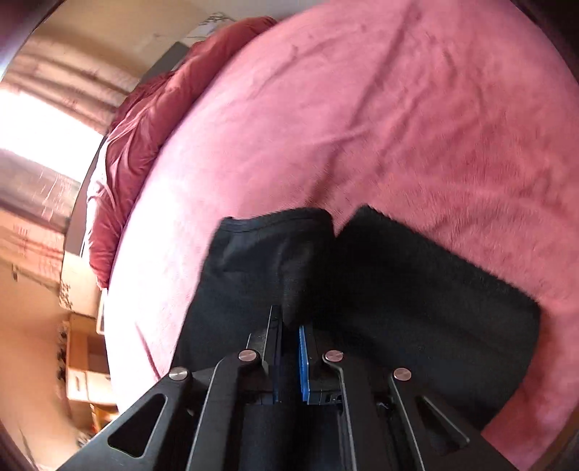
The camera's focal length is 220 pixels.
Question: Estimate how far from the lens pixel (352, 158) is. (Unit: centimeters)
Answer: 17.0 centimeters

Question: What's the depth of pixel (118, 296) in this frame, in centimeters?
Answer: 56.4 centimeters

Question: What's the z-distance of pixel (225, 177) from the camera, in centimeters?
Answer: 28.3 centimeters

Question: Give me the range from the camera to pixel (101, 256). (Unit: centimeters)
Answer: 78.8 centimeters

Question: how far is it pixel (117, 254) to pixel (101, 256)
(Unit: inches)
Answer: 4.8 inches

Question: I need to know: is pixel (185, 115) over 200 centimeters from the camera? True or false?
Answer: false

